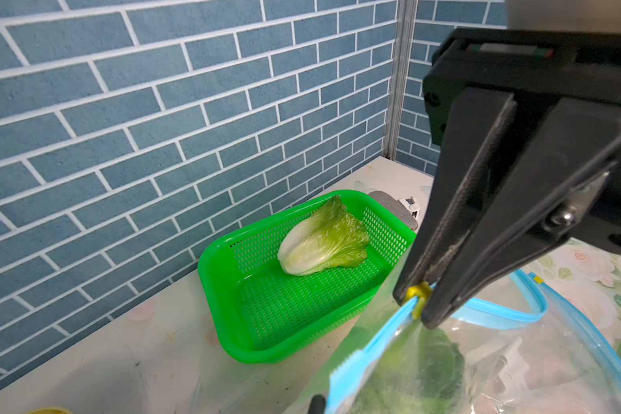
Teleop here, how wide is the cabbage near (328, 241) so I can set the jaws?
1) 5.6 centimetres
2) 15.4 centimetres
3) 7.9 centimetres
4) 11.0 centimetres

4

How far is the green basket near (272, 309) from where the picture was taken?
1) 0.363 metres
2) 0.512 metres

2

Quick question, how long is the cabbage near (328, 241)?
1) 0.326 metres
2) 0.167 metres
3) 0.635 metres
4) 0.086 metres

2

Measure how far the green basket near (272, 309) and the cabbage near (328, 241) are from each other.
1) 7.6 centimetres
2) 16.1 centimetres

2

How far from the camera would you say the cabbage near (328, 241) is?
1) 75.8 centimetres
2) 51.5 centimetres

2

